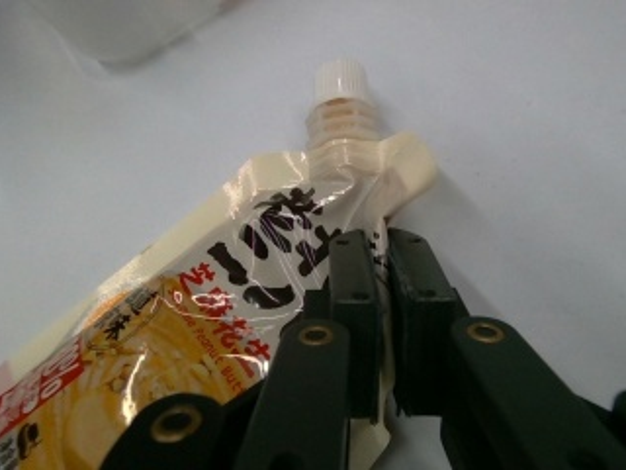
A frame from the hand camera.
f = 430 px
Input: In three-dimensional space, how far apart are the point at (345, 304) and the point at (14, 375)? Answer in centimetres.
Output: 10.8 cm.
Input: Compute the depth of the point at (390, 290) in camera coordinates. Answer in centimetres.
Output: 8.5 cm.
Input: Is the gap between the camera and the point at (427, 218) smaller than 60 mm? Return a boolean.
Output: False
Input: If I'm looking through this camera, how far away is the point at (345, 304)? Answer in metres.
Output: 0.073 m.
